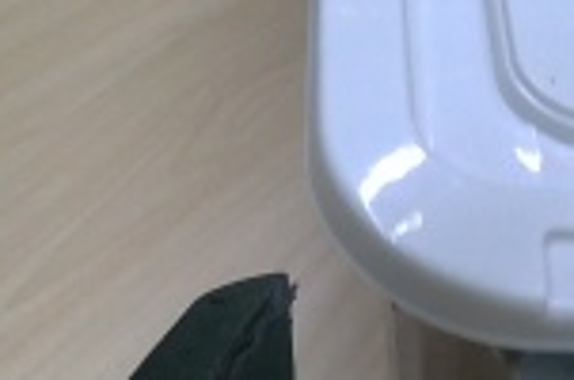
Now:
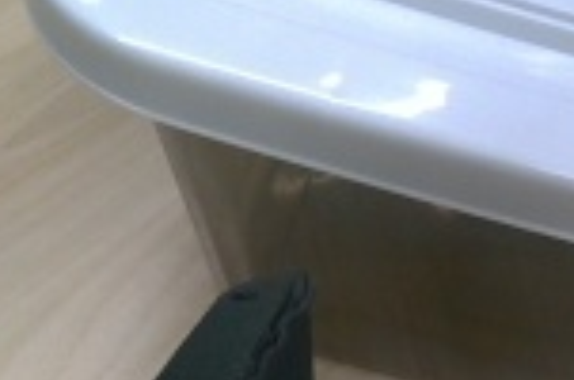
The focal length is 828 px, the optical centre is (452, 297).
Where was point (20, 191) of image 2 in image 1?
[25, 354]
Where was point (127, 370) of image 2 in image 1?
out of view
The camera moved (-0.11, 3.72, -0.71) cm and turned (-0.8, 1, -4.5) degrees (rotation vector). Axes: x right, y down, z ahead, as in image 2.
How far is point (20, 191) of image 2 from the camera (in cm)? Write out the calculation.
In image 1: (25, 354)
Lens distortion: small
With the camera's turn undone = (25, 354) rotated by (0.8, -1, 4.5) degrees = (4, 308)
Disparity in y = 308 - 191 = 117 px
Pixels from centre = 308 - 297 = 11 px
Depth = (focal length * move down - pixels from centre * move ahead) / disparity = (828 * 3.72 - 11 * (-0.71)) / 117 = (3080.16 - (-7.81)) / 117 = 3087.97 / 117 = 26.4 cm
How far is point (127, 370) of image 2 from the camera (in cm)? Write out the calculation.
In image 1: out of view, so can't triangulate
Depth by eye ~ 23.8 cm
